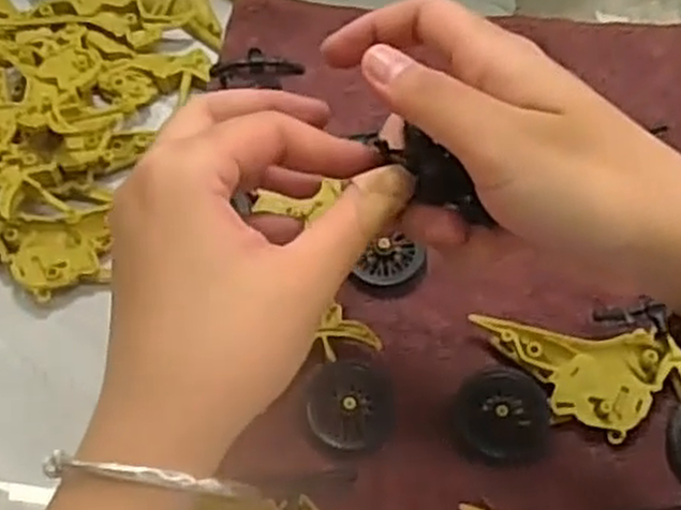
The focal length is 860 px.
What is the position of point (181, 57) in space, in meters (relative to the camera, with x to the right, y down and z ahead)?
(-0.083, -0.104, 0.450)

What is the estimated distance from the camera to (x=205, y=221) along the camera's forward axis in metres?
0.236

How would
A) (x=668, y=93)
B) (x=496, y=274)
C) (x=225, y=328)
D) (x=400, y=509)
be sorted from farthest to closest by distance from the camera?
(x=668, y=93), (x=496, y=274), (x=400, y=509), (x=225, y=328)

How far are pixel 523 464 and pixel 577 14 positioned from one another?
0.828 feet

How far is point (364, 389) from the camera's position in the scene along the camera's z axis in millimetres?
354

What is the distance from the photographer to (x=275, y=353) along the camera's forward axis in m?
0.237

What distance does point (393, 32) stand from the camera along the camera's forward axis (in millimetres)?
284

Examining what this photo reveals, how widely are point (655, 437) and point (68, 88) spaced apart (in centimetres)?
31.1

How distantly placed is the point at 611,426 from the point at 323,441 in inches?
4.57

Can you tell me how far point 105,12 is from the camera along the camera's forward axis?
462 millimetres

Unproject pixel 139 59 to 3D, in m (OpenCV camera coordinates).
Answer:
(-0.105, -0.102, 0.449)

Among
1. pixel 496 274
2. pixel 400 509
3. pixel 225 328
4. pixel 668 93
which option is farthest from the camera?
pixel 668 93

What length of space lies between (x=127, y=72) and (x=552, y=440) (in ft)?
0.913

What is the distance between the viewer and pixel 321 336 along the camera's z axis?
0.363 metres

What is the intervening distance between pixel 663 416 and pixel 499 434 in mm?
67

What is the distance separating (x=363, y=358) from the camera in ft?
1.186

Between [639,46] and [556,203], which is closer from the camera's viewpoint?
[556,203]

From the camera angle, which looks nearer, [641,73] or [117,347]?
[117,347]

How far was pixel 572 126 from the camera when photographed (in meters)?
0.236

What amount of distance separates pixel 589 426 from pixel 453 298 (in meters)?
0.078

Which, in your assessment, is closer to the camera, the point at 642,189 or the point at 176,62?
the point at 642,189

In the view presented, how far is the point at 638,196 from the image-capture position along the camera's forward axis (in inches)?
9.14

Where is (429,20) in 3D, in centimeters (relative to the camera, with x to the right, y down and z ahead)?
(2.8, -7.5, 27.4)
